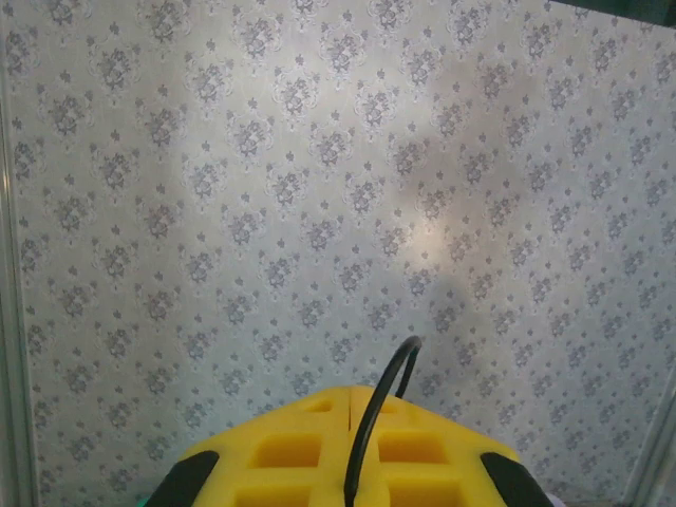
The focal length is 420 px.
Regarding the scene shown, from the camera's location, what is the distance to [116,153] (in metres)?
0.552

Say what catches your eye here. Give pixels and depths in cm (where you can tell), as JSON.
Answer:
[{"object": "patterned wall", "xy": [317, 158], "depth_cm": 60.2}, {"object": "pinched black cable", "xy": [372, 423]}]

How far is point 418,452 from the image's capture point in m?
0.073

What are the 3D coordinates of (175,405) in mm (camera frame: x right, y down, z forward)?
(-273, 246, 671)

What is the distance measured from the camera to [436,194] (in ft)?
2.130

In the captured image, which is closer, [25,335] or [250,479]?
[250,479]

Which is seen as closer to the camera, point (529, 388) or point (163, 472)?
point (163, 472)

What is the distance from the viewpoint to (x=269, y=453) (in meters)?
0.073

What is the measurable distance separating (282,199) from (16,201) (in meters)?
0.353

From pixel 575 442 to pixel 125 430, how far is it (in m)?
0.865

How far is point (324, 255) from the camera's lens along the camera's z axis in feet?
2.113

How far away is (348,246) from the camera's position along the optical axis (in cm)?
64.7

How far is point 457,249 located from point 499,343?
205 mm

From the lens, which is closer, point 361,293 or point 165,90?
point 165,90

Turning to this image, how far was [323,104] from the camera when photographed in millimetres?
582

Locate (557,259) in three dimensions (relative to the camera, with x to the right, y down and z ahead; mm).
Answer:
(374, 9, 721)

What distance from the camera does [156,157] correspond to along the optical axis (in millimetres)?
562

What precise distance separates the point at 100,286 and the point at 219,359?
0.676 feet
